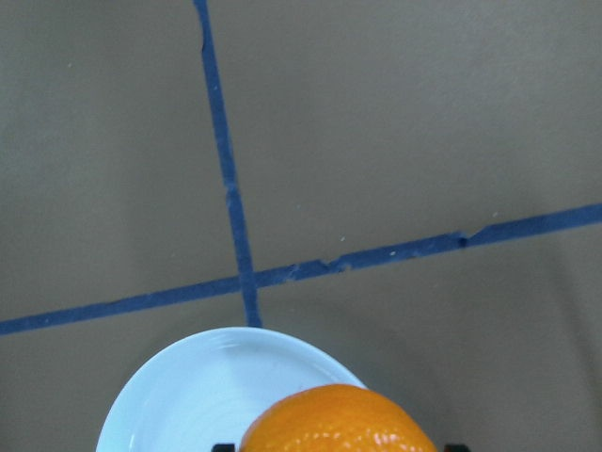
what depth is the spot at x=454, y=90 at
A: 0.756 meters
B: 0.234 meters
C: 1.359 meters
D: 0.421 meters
B: 0.234 meters

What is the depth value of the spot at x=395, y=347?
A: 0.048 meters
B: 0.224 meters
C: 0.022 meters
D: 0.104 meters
B: 0.224 meters

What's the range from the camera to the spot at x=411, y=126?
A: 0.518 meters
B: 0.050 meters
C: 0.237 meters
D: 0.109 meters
C: 0.237 meters

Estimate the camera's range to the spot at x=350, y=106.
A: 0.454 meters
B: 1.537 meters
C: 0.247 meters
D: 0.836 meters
C: 0.247 meters

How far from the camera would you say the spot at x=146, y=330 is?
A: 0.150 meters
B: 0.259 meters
B: 0.259 meters

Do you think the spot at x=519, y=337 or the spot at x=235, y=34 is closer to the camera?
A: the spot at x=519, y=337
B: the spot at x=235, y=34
A: the spot at x=519, y=337

